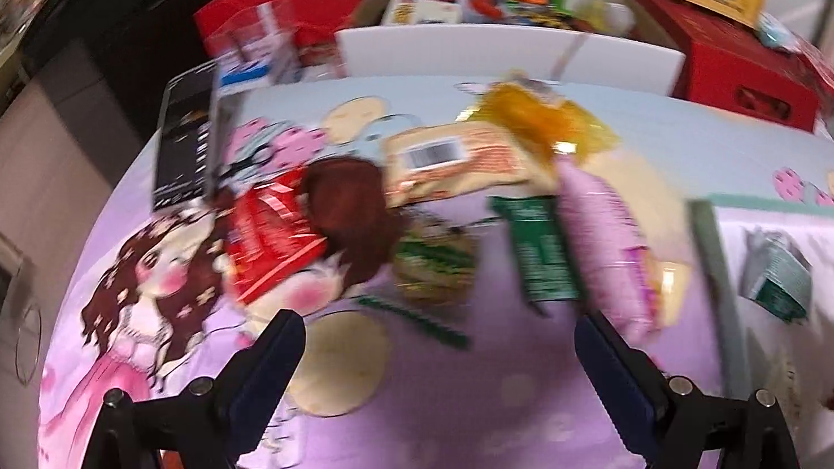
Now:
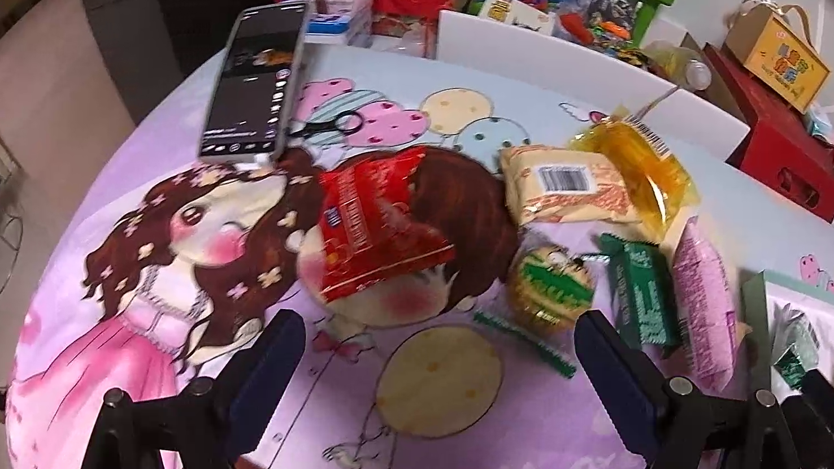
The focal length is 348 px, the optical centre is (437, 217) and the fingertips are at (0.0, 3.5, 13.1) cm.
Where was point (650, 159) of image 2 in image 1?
[537, 111]
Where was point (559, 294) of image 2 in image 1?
[436, 266]
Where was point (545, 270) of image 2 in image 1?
[419, 245]
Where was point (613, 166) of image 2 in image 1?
[500, 129]
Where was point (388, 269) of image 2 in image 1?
[280, 271]
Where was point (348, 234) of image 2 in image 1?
[244, 247]
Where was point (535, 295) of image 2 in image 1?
[413, 271]
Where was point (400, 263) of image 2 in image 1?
[286, 263]
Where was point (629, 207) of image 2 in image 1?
[519, 165]
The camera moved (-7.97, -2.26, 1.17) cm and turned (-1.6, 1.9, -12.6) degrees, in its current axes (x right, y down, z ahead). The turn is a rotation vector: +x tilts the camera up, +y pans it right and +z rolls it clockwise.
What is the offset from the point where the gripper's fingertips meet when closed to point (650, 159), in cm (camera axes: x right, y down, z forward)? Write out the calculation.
In image 1: (537, 111)
Lens distortion: too large to triangulate
Depth by eye: about 22.4 cm
Right of the camera: about 16.0 cm
Down from the camera: about -4.4 cm
From the fingertips = (right, down, depth) - fingertips = (16.0, -4.4, 22.4) - (0.0, 3.5, 13.1) = (16.0, -7.9, 9.3) cm
If I closed now, would that point be between the fingertips? no
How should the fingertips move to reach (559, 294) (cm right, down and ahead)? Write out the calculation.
In image 1: (436, 266)
Lens distortion: small
With the camera's turn undone = (436, 266) rotated by (1.6, -1.9, 12.6) degrees = (415, 254)
Shift in x = 415 - 559 = -144 px
Pixels from centre = 415 - 437 = -22 px
Depth = (focal length * move right - pixels from centre * move ahead) / shift = (348 * (-7.97) - (-22) * 1.17) / (-144) = (-2773.56 - (-25.74)) / (-144) = -2747.82 / (-144) = 19.1 cm
Right of the camera: about 7.1 cm
Down from the camera: about 4.5 cm
From the fingertips = (right, down, depth) - fingertips = (7.1, 4.5, 19.1) - (0.0, 3.5, 13.1) = (7.1, 1.0, 6.0) cm
If I closed now, would that point be between the fingertips? no
